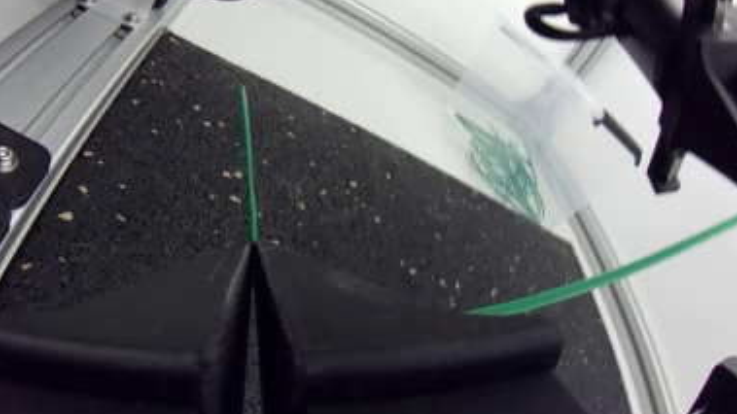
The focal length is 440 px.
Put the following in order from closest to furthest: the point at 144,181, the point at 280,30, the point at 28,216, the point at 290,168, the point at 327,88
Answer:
the point at 28,216
the point at 144,181
the point at 290,168
the point at 327,88
the point at 280,30

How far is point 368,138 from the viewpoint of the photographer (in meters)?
0.428

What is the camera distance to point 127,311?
0.156 ft

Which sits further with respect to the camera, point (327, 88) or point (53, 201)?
point (327, 88)

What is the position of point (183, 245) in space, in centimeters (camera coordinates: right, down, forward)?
(-9.7, 2.3, 22.1)

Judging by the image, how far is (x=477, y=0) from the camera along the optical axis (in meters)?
0.739

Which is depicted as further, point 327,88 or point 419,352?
point 327,88

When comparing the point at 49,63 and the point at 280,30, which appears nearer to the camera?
the point at 49,63

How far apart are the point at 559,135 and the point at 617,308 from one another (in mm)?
290

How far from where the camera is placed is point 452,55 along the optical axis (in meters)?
0.810

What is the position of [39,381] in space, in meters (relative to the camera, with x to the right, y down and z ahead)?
(-0.032, 0.020, 0.034)

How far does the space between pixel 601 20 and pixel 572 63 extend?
0.657 metres

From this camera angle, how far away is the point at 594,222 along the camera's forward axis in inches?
26.87

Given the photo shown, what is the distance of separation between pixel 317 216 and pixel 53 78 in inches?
7.67

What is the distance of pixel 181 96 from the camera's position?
300 millimetres

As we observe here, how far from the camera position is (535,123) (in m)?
0.490

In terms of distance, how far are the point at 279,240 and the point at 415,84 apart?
48.2 cm

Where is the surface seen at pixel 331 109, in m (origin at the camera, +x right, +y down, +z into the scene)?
(-0.037, -0.100, 0.448)

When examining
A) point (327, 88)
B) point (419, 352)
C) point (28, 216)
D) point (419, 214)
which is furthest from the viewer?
point (327, 88)

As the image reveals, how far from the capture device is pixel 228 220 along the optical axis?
0.253 metres

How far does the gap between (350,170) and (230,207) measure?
0.135 metres

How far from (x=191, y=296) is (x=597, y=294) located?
67.1 centimetres

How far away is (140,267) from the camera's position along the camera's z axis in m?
0.195
